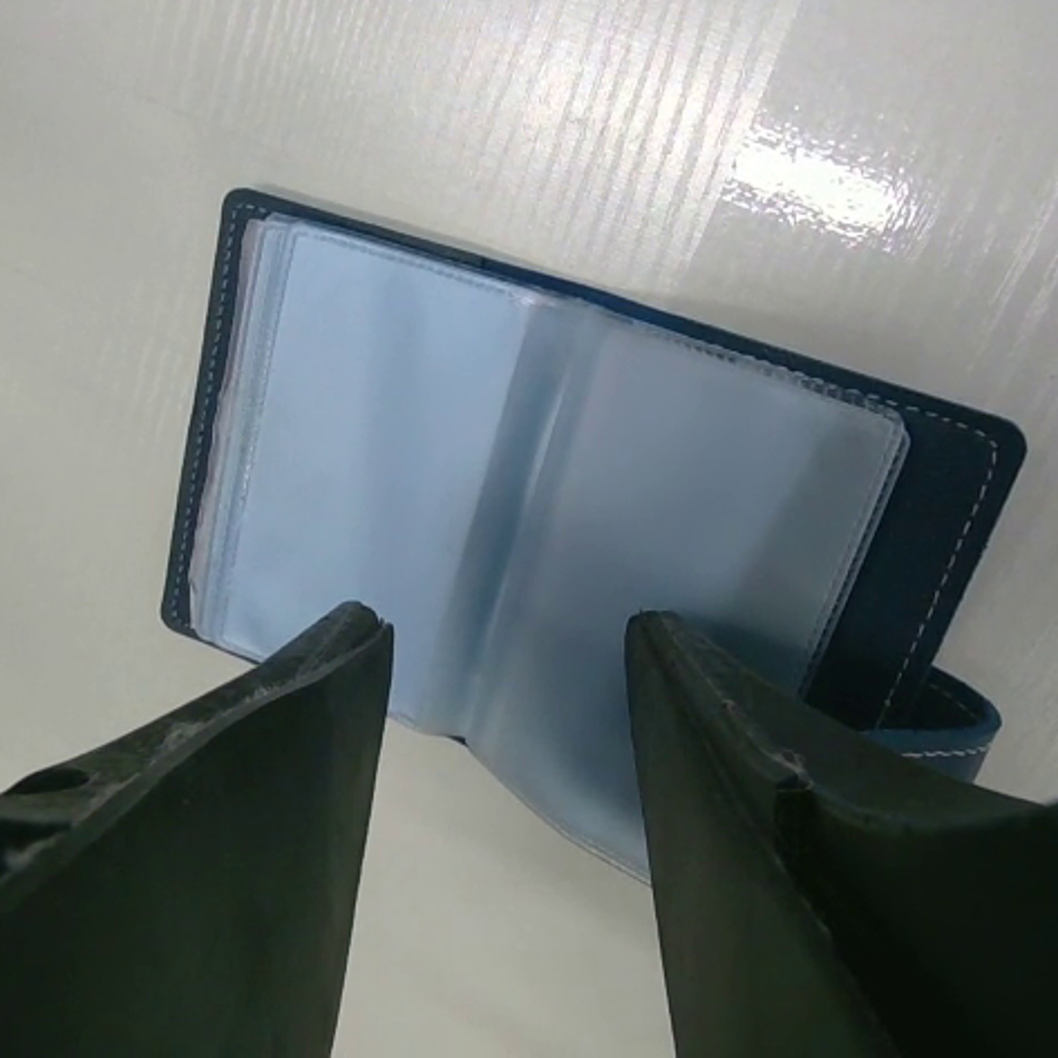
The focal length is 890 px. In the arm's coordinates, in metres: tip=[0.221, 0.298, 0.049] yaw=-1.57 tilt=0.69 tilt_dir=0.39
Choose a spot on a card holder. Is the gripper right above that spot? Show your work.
Card holder: pixel (549, 499)
Going straight down, the gripper lands at: (558, 587)
Error right in the image: about -0.003 m
Error up in the image: about 0.017 m
Image right, in the arm's axes = (cos(yaw), sin(yaw)) = (cos(-1.57), sin(-1.57)) = (0.001, -1.000)
Image up, in the arm's axes = (-sin(yaw), cos(yaw)) = (1.000, 0.001)
Move = error right * image right + error up * image up = -0.003 * (0.001, -1.000) + 0.017 * (1.000, 0.001) = (0.017, 0.003) m
New position = tip + move = (0.221, 0.298) + (0.017, 0.003) = (0.238, 0.301) m
Length of the move = sqrt(0.017^2 + 0.003^2) = 0.017 m
Lined up (within 0.02 m)? 0.017 < 0.02, so yes
